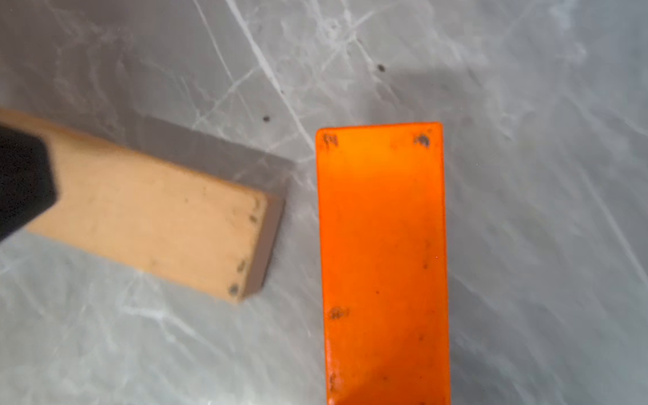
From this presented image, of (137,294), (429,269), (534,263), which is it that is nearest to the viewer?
(429,269)

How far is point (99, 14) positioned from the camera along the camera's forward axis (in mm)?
142

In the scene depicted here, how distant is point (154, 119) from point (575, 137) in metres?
0.13

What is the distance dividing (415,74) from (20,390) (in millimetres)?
157

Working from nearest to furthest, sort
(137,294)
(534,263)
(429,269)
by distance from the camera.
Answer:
1. (429,269)
2. (534,263)
3. (137,294)

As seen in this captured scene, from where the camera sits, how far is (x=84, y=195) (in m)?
0.12

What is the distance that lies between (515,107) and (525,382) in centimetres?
7.7

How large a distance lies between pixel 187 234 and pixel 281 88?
49 millimetres

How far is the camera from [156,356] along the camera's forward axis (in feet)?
0.43

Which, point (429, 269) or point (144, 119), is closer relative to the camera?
point (429, 269)

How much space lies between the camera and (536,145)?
10.6 cm

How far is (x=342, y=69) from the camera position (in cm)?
12.1

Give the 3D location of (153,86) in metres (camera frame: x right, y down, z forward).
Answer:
(-0.051, -0.034, 0.136)

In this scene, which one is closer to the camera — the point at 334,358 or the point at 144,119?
the point at 334,358

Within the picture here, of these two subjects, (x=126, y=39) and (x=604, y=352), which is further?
(x=126, y=39)

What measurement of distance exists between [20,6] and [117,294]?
0.303 feet

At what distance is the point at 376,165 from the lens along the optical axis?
85 mm

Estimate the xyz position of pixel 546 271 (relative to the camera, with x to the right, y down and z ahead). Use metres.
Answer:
(0.066, 0.019, 0.103)

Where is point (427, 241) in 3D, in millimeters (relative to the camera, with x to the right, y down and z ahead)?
(23, 8, 82)

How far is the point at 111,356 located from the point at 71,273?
0.091 ft

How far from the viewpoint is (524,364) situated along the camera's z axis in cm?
10.3

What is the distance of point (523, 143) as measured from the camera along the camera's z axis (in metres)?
0.11

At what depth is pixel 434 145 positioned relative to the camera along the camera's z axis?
0.268 ft
